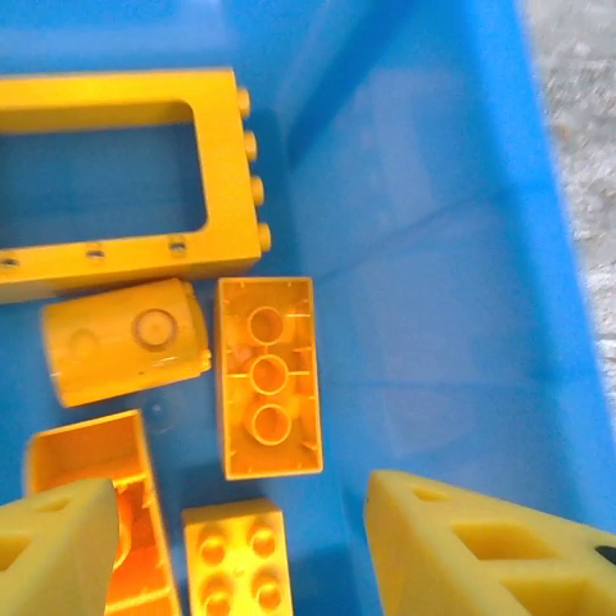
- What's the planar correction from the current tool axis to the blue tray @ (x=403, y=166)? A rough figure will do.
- 0.04 m right, 0.05 m up
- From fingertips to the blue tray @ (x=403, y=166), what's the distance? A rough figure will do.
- 0.08 m
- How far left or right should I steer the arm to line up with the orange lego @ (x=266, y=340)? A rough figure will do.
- 0.01 m right
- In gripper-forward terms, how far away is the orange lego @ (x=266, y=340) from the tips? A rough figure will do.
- 0.08 m
